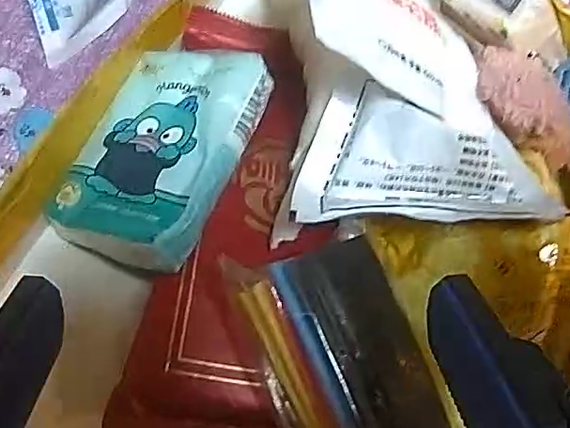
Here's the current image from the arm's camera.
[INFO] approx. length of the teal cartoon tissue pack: 0.075 meters
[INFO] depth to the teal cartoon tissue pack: 0.170 meters
